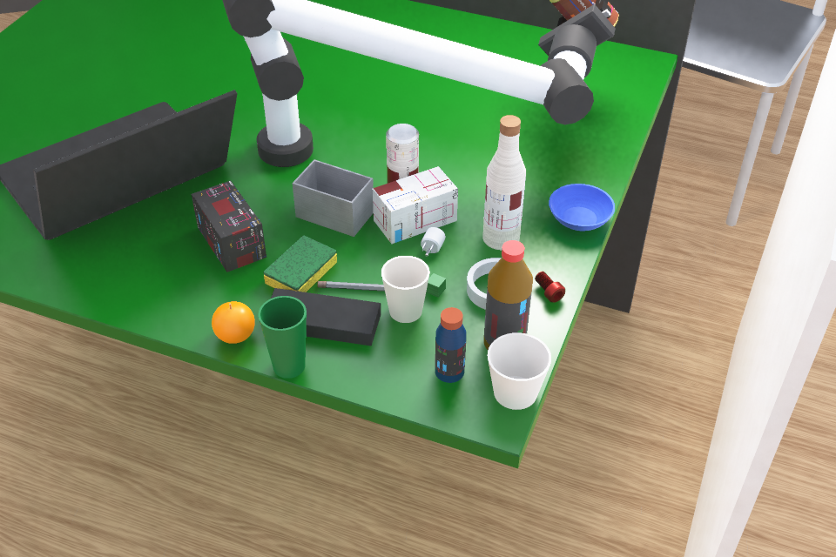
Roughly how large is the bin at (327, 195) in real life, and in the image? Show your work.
Real size ≈ 13.8 cm
Edges: (292, 184), (372, 210)
Apparent size = √((372 − 292)² + (210 − 184)²) = 84 px
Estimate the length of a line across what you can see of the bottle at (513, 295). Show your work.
Real size ≈ 6.0 cm
Edges: (487, 294), (531, 297)
Apparent size = √((531 − 487)² + (297 − 294)²) = 44 px
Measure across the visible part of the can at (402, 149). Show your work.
Real size ≈ 8.7 cm
Edges: (402, 124), (402, 177)
Apparent size = 177 − 124 = 53 px
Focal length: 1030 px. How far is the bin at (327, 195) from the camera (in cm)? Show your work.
Distance from the camera = focal length × real size ÷ apparent size = 1030 × 13.8 ÷ 84 = 169.2 cm
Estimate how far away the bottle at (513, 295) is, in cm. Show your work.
Distance from the camera = focal length × real size ÷ apparent size = 1030 × 6.0 ÷ 44 = 140.5 cm
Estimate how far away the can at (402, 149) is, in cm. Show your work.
Distance from the camera = focal length × real size ÷ apparent size = 1030 × 8.7 ÷ 53 = 169.1 cm
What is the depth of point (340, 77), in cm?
200.8
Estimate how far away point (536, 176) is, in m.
1.789
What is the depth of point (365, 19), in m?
1.619
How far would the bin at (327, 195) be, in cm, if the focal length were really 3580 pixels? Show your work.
Distance from the camera = focal length × real size ÷ apparent size = 3580 × 13.8 ÷ 84 = 588.1 cm
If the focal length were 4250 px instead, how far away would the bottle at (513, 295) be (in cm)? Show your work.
Distance from the camera = focal length × real size ÷ apparent size = 4250 × 6.0 ÷ 44 = 579.5 cm
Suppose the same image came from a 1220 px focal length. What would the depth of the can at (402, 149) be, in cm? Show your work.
Distance from the camera = focal length × real size ÷ apparent size = 1220 × 8.7 ÷ 53 = 200.3 cm
